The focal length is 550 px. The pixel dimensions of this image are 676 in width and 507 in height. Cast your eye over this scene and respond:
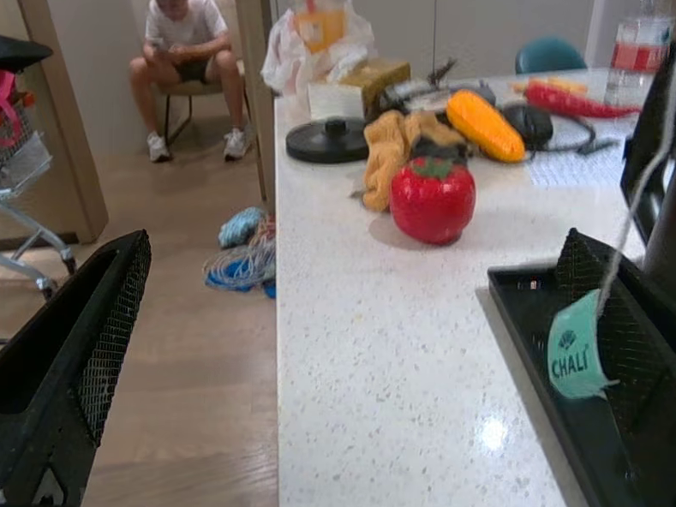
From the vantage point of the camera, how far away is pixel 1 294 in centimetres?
209.6

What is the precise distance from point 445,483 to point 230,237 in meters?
2.08

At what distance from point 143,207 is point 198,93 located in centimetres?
81.7

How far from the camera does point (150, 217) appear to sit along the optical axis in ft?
8.91

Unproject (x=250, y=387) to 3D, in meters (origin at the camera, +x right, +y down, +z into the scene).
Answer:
(-0.256, 0.390, 1.584)

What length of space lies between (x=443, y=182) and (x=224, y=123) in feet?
12.15

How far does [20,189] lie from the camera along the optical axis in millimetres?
1785

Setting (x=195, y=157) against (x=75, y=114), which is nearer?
(x=75, y=114)

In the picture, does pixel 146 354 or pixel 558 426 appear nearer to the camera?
pixel 558 426

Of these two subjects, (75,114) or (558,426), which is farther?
(75,114)

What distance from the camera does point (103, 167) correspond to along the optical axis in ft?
11.38

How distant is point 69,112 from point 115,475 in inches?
58.94

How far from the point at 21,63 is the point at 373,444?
184.2 cm

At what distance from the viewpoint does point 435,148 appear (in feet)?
2.04

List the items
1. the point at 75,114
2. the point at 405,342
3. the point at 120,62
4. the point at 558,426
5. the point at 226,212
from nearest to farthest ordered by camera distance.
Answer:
the point at 558,426 → the point at 405,342 → the point at 75,114 → the point at 226,212 → the point at 120,62

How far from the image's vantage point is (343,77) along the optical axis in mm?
811

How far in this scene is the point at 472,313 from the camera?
1.396ft

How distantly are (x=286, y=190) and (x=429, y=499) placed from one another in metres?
0.44

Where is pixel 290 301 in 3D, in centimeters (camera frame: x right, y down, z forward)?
(-4.0, 4.0, 45.9)

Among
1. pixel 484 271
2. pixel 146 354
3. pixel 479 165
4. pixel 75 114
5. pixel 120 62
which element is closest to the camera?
pixel 484 271

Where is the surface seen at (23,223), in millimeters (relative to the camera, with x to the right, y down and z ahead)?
(-1199, -117, 2041)

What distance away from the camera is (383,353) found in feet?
1.29

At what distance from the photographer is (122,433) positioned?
1.47 metres
